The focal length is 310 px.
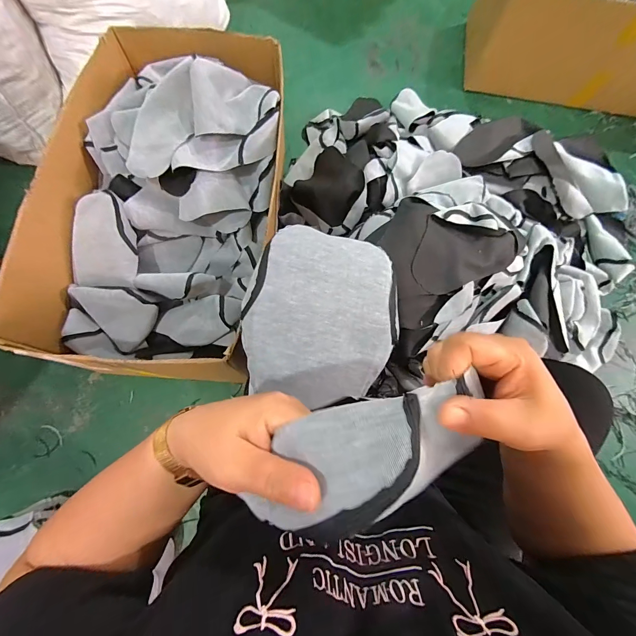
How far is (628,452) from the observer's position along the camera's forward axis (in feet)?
2.690

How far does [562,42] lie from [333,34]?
0.767 meters

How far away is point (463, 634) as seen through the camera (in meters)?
0.191

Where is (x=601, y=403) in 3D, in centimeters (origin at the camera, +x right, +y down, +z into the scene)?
(38.6, 11.7, 42.8)

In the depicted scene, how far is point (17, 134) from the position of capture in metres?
0.919

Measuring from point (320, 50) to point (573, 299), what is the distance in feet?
4.078

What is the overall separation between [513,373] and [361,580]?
7.04 inches

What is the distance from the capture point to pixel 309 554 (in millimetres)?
219

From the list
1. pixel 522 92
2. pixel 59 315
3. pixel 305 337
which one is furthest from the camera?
pixel 522 92

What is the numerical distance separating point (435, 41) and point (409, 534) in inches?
63.67

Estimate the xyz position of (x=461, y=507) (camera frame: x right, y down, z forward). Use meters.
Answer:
(0.191, 0.252, 0.418)

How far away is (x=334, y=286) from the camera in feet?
1.285

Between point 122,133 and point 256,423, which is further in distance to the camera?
point 122,133

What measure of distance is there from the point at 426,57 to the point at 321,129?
0.578 m

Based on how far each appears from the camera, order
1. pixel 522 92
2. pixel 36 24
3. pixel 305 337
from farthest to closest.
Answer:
pixel 522 92, pixel 36 24, pixel 305 337

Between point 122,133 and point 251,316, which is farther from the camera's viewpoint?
point 122,133

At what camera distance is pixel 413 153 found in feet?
2.888

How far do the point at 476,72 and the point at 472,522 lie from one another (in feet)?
4.484

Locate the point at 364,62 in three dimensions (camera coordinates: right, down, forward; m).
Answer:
(0.174, -0.953, 1.172)

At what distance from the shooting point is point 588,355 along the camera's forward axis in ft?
2.874

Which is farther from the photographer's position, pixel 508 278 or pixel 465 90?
pixel 465 90

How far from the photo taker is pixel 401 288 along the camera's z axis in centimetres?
67.0

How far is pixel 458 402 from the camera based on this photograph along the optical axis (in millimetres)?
187
